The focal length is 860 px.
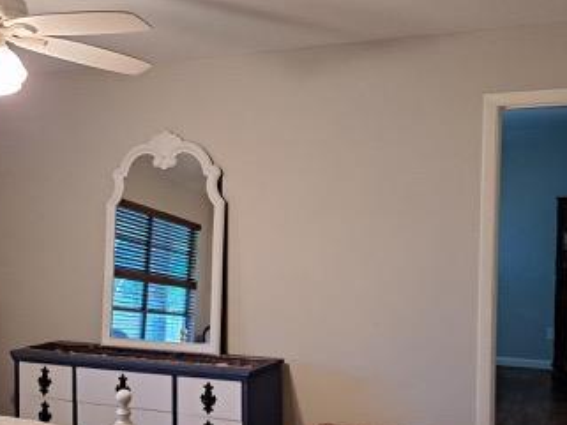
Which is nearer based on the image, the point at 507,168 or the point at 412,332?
the point at 412,332

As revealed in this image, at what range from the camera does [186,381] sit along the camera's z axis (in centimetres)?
404

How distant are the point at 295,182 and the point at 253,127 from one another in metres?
0.36

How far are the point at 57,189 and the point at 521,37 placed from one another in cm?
255

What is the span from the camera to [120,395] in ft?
9.69

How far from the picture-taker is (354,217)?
4.15m

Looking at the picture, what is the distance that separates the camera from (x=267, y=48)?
4237 mm

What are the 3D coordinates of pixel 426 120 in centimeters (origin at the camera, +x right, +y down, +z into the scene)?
(64, -41, 402)

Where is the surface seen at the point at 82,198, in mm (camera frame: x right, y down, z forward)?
(-1125, -81, 4731)

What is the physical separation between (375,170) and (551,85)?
83cm

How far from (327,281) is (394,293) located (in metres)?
0.33

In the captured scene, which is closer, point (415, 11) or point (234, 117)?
point (415, 11)

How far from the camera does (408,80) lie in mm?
4055

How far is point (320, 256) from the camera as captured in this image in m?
4.20

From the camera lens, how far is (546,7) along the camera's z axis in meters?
3.58

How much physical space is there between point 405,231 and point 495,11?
1.04 meters

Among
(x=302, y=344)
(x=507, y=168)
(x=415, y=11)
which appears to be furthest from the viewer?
(x=507, y=168)

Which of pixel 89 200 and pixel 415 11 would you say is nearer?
pixel 415 11

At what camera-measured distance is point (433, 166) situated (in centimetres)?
401

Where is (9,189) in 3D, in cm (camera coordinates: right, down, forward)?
(-159, -14, 490)

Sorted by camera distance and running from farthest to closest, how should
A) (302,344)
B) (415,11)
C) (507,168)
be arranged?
(507,168), (302,344), (415,11)

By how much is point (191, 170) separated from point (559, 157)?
4564 mm

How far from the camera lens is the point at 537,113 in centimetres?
706
